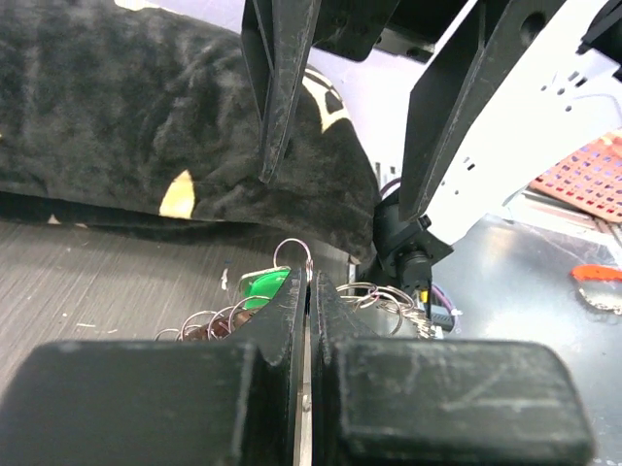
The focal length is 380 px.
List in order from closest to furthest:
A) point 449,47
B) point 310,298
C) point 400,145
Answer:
point 310,298 < point 449,47 < point 400,145

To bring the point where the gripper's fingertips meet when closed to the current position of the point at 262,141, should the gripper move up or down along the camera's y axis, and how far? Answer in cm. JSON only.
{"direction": "up", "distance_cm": 5.1}

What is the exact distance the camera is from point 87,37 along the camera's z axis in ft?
1.182

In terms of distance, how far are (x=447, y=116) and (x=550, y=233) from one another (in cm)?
68.6

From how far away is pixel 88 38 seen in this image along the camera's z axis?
1.182ft

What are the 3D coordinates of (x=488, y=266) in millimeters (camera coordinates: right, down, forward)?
(278, 50, 594)

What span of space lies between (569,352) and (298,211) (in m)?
0.428

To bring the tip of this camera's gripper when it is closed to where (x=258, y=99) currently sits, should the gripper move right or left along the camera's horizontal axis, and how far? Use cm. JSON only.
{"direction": "left", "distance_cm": 2.0}

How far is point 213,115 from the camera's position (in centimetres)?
37.4

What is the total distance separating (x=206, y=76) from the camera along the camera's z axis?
0.377 meters

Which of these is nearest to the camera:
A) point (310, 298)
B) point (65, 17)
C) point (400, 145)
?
point (310, 298)

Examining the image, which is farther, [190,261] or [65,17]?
[190,261]

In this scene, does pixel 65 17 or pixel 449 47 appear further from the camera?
pixel 65 17

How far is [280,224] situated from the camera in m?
0.358

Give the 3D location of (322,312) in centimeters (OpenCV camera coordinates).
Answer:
(0.3, 2.0, 9.8)

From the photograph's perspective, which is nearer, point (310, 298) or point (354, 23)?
point (310, 298)

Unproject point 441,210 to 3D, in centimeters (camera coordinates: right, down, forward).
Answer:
(12.6, -2.4, 36.7)

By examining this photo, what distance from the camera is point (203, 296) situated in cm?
43.4

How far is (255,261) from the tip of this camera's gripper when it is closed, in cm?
34.6

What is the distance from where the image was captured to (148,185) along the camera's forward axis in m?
0.374

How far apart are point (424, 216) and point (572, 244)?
49.2cm

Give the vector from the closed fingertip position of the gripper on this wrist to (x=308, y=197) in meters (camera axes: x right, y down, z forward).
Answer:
(0.000, -0.053, 0.223)

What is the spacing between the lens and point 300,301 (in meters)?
0.107

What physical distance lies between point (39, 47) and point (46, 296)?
0.241 meters

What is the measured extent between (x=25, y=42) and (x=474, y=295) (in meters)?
0.592

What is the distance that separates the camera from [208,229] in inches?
17.39

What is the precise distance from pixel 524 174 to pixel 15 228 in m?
0.540
